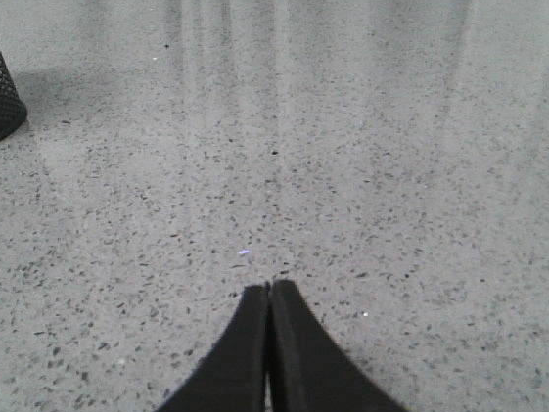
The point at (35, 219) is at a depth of 21 centimeters.
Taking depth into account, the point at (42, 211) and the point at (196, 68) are 16 centimeters apart.
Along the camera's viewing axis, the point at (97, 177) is 23 centimeters out.
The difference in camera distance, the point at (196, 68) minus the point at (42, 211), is 12 centimeters.
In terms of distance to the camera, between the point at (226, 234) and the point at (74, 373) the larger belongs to the point at (226, 234).
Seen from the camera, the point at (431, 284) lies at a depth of 17 centimeters.
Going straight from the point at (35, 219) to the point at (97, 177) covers 4 centimeters.
